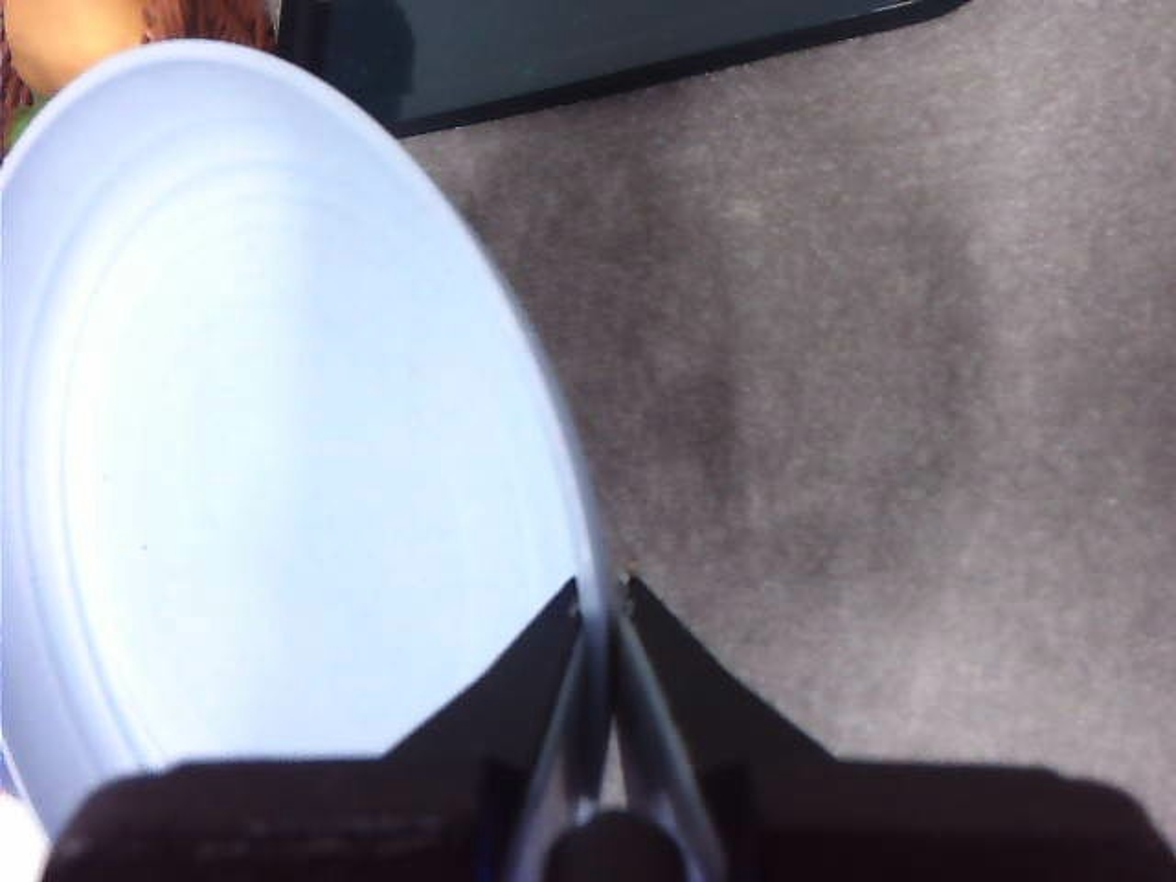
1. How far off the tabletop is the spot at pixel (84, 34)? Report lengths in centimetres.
6.9
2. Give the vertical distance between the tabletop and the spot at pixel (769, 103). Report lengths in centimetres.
0.0
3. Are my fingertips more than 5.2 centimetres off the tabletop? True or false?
true
